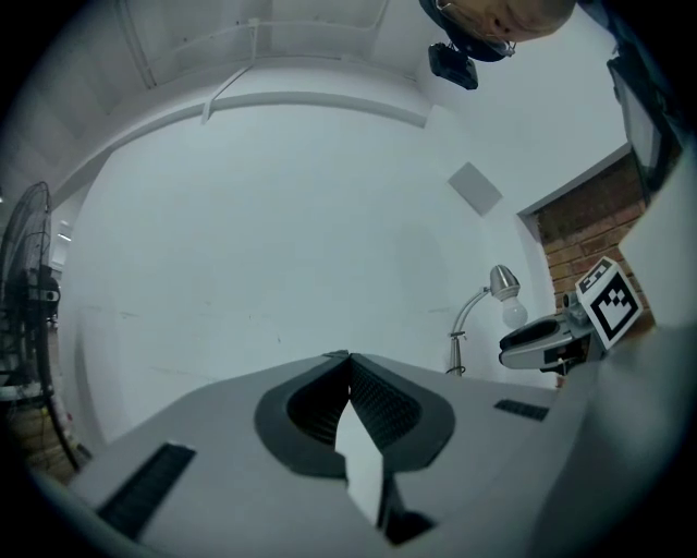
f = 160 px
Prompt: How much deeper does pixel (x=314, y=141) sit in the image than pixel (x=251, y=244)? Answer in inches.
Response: about 5.1 inches

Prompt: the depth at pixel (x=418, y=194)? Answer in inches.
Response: about 22.3 inches

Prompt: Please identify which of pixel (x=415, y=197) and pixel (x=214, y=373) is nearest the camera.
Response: pixel (x=214, y=373)

